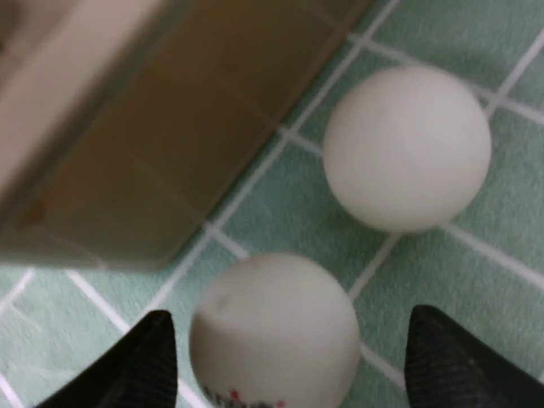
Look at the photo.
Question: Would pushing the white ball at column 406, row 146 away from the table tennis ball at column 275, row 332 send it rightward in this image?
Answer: yes

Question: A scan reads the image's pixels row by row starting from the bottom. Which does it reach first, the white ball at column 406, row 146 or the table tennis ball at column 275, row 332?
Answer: the table tennis ball

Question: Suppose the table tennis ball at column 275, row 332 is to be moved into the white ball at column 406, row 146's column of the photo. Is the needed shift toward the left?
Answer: no

